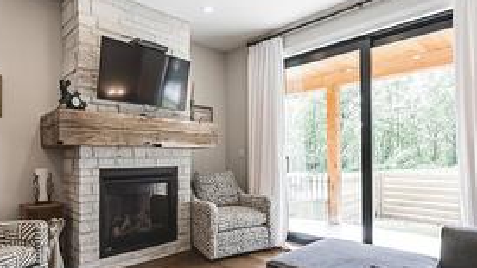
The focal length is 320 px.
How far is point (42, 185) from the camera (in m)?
3.047
